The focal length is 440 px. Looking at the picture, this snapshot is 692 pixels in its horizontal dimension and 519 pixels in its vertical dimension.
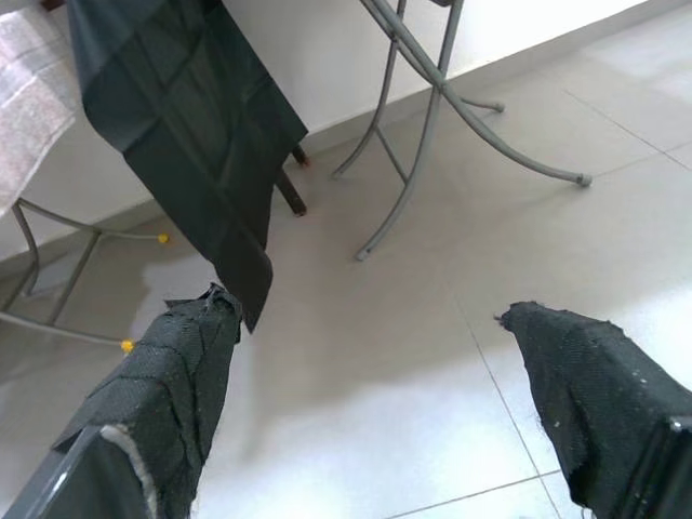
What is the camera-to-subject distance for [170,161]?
0.606m

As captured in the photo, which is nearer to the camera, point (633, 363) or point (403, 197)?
point (633, 363)

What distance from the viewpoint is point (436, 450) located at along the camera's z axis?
73.2 centimetres

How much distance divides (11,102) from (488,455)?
1.063m

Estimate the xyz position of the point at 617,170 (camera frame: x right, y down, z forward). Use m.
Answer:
(0.628, -0.203, 1.032)

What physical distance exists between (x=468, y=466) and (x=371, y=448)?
0.169 meters

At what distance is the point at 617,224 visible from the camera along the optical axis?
3.006 ft

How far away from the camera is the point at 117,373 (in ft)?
0.220

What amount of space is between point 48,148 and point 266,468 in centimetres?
76.3

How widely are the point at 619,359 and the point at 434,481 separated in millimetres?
726

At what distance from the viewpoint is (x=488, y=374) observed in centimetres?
79.2

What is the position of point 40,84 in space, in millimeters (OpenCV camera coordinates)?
(-651, -358, 908)

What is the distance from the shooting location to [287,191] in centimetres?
130.8

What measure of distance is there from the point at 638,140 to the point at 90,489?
130.8 centimetres

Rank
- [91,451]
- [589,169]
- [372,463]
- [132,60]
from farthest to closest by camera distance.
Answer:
[589,169], [372,463], [132,60], [91,451]

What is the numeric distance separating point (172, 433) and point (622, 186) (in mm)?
1136

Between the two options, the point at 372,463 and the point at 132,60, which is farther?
the point at 372,463

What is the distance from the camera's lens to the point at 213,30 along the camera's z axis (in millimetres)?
1011

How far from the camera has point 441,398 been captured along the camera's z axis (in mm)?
791

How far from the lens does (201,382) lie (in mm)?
78

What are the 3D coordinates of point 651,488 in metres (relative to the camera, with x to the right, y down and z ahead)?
(0.042, 0.033, 0.061)

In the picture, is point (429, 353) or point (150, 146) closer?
point (150, 146)

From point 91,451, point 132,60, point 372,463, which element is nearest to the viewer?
point 91,451
